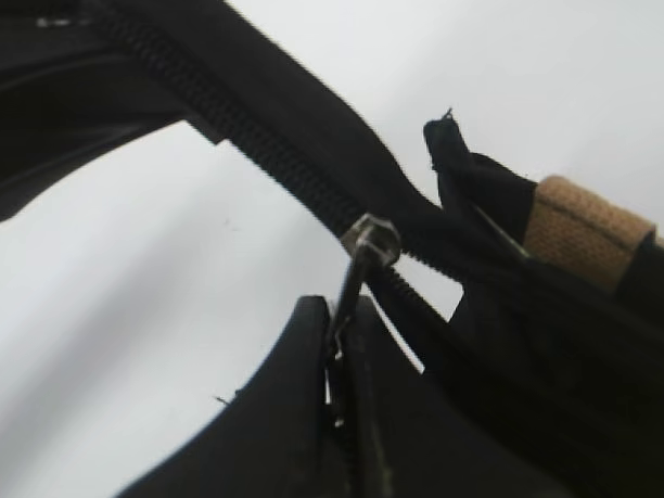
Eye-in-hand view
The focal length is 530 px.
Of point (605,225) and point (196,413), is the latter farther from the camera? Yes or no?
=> yes
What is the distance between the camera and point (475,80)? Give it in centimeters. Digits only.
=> 37.8
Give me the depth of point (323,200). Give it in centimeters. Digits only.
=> 11.3
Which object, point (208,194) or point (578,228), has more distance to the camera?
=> point (208,194)
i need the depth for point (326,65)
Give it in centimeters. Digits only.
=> 43.6
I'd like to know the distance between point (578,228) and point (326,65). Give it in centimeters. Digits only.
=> 35.6
